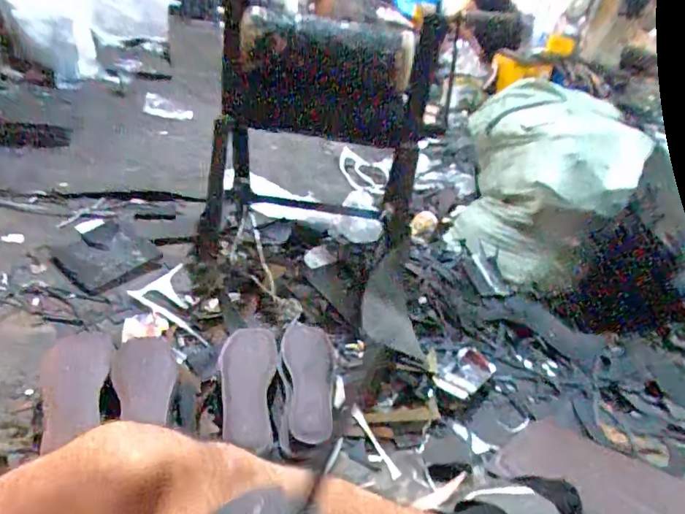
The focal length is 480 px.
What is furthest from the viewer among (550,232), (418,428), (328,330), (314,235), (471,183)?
(471,183)

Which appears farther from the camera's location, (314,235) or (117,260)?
(314,235)

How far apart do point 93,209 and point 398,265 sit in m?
0.763

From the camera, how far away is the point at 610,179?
108.5 centimetres

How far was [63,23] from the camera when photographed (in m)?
1.843

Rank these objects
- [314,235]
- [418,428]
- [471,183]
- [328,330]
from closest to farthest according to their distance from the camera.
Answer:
[418,428]
[328,330]
[314,235]
[471,183]

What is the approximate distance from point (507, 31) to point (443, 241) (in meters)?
1.577

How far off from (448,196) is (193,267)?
0.778 metres

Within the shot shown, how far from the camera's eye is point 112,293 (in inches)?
37.57

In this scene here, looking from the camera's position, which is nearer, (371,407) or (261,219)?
(371,407)

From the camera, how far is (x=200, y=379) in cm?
81.3

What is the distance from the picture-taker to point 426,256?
44.46 inches

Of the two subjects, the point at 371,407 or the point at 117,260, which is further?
the point at 117,260

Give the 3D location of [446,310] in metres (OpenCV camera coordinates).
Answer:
(0.209, 0.108, 0.956)

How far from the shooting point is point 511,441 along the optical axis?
28.60 inches

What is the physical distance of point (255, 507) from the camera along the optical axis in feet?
0.890

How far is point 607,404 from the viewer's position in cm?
83.3

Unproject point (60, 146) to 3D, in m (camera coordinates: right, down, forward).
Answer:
(-0.887, -0.349, 1.501)

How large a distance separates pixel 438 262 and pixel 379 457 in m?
0.500

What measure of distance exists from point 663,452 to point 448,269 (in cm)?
49.8

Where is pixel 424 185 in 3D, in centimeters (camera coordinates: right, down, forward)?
(26.3, -23.0, 152.3)

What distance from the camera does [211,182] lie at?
1.131 metres

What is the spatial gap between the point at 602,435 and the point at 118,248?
102.1cm
